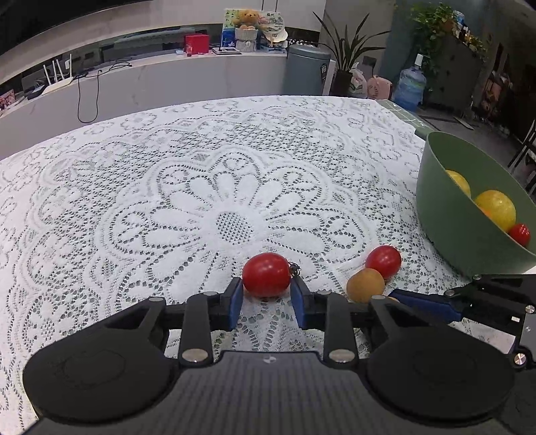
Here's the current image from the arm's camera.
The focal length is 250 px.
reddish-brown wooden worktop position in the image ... No reddish-brown wooden worktop in this image.
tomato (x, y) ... (x=266, y=274)
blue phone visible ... Nope.
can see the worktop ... Yep.
